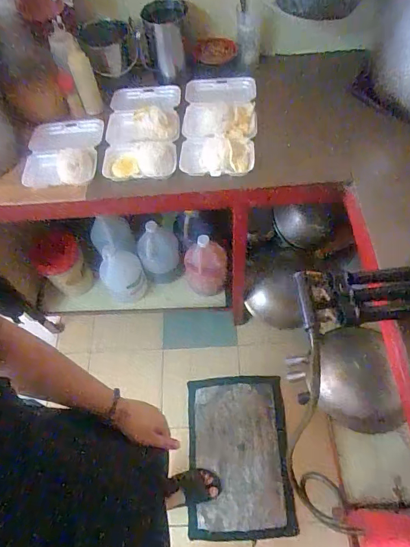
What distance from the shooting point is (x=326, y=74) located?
1.151 metres

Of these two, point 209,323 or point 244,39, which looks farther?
point 209,323

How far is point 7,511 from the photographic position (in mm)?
516

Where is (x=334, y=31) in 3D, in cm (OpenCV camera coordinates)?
(34.2, -64.2, 102.9)

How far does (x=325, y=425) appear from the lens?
131.9 centimetres

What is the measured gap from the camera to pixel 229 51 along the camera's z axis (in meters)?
1.058

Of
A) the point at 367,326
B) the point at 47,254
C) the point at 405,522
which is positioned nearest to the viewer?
the point at 405,522

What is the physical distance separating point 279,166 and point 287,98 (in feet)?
0.823

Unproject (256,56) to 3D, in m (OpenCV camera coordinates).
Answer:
(0.164, -0.689, 1.234)

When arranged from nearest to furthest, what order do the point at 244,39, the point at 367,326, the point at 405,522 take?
the point at 405,522 → the point at 244,39 → the point at 367,326

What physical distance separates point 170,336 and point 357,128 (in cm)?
102.4

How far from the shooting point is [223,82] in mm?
1070

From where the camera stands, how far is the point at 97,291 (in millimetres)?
1510

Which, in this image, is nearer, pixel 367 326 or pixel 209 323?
pixel 367 326

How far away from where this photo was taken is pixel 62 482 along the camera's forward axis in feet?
1.810

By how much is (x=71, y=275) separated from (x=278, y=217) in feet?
2.652

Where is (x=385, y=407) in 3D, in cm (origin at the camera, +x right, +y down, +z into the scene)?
(55.4, 41.2, 120.0)

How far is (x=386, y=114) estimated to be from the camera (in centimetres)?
105.4

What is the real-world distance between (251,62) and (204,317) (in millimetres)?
935

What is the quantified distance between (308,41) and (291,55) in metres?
0.072

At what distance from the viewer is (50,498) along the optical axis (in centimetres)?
54.1

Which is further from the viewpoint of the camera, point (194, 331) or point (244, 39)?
point (194, 331)

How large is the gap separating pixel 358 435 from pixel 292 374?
0.285 m
